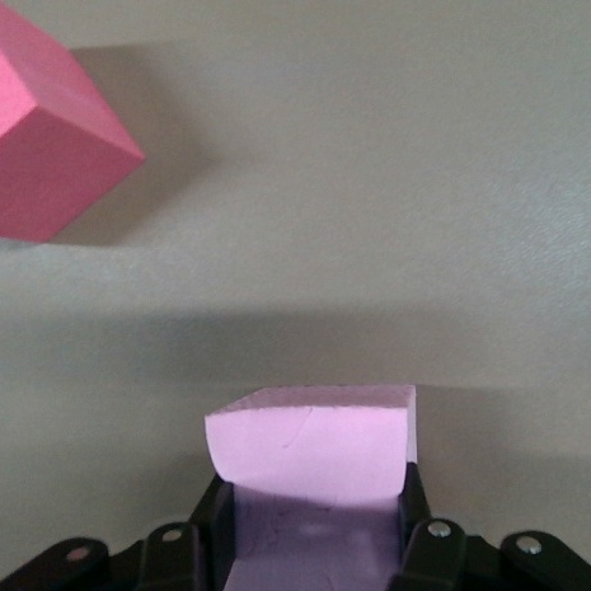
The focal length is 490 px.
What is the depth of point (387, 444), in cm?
13.3
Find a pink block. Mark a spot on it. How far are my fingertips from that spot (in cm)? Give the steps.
Where the fingertips would meet: at (318, 486), depth ≈ 16.4 cm
Pink block: at (36, 146), depth ≈ 16.2 cm
Forward = object depth − fingertip depth = 16.2 − 16.4 = -0.2 cm
Right of the fingertips ≈ -9.4 cm
Down from the fingertips ≈ -11.3 cm
Total distance = √(forward² + right² + down²) = √((-0.2)² + (-9.4)² + (-11.3)²) = 14.7 cm
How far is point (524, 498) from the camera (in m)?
0.187
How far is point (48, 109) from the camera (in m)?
0.154
